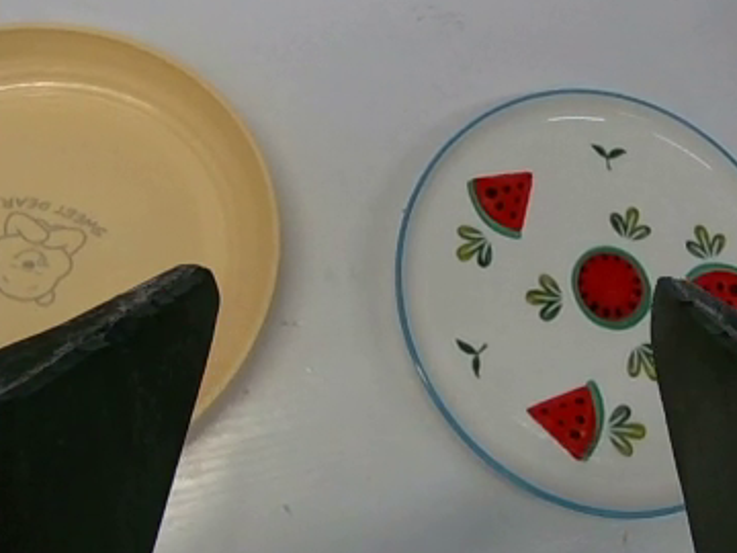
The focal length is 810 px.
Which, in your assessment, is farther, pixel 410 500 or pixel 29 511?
pixel 410 500

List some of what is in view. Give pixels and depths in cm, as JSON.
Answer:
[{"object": "yellow-orange plate", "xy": [9, 226], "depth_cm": 35.4}]

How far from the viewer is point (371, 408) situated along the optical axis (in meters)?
0.356

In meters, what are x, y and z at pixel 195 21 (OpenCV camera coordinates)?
(-0.085, -0.126, 0.398)

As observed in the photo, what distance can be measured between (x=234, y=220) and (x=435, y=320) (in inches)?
3.91

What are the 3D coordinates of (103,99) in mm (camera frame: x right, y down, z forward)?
(-118, -80, 371)

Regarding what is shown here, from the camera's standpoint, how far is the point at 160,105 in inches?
14.58

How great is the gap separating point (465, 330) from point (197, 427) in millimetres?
121

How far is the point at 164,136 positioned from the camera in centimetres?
37.1

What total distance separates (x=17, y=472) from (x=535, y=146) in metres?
0.337

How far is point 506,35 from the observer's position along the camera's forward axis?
41.9cm

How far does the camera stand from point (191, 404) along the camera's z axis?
148mm

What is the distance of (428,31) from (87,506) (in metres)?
0.349

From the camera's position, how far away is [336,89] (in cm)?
39.7

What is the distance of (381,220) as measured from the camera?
0.381 metres

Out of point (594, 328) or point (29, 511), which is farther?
point (594, 328)

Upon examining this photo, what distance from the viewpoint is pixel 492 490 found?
353 mm

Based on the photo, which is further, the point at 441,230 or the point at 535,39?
the point at 535,39
